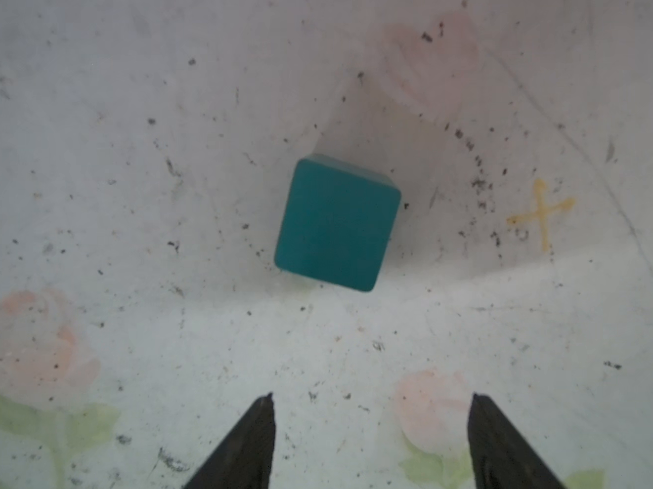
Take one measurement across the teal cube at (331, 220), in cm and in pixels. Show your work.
Real size ≈ 3.0 cm
Edges: (285, 207), (389, 237)
Size in pixels = sqrt((389 - 285)^2 + (237 - 207)^2) = 108 px
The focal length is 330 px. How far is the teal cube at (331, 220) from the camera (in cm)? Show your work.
Distance from the camera = focal length * real size / size in pixels = 330 * 3.0 / 108 = 9.2 cm
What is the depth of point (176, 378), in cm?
13.3
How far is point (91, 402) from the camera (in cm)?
13.3
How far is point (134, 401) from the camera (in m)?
0.134
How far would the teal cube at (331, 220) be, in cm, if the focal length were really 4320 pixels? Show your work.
Distance from the camera = focal length * real size / size in pixels = 4320 * 3.0 / 108 = 120.0 cm
